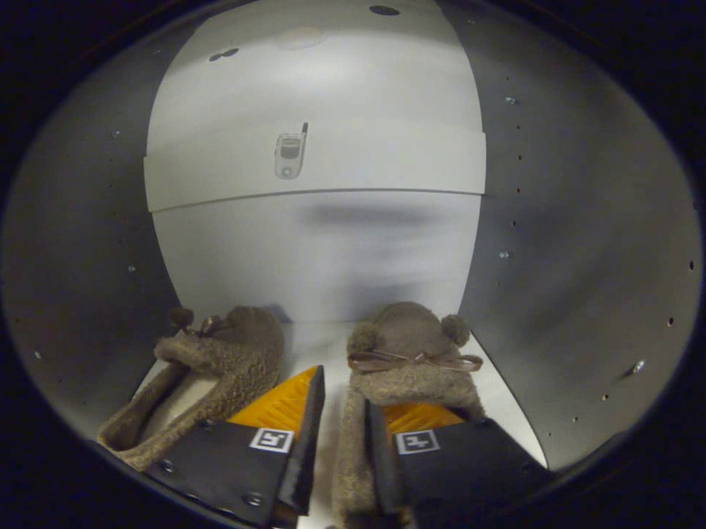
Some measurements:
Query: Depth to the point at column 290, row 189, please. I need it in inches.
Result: 7.6 in
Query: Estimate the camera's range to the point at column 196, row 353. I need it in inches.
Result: 4.3 in
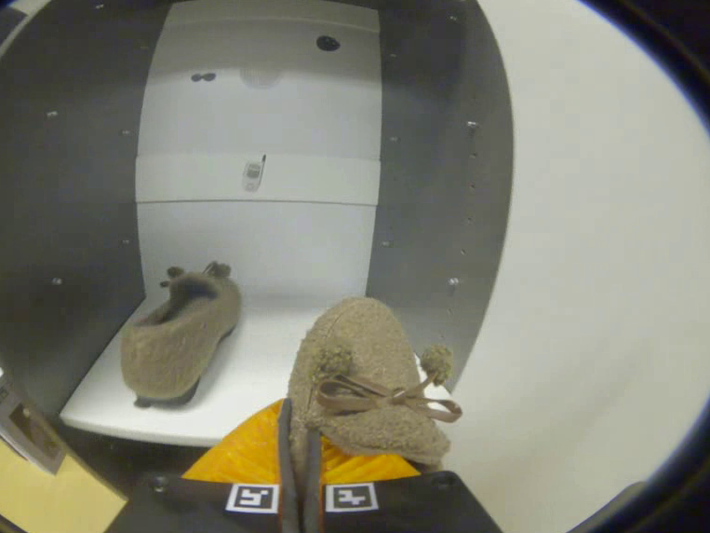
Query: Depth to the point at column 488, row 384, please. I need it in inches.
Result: 8.0 in
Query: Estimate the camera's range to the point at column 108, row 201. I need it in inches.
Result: 9.9 in
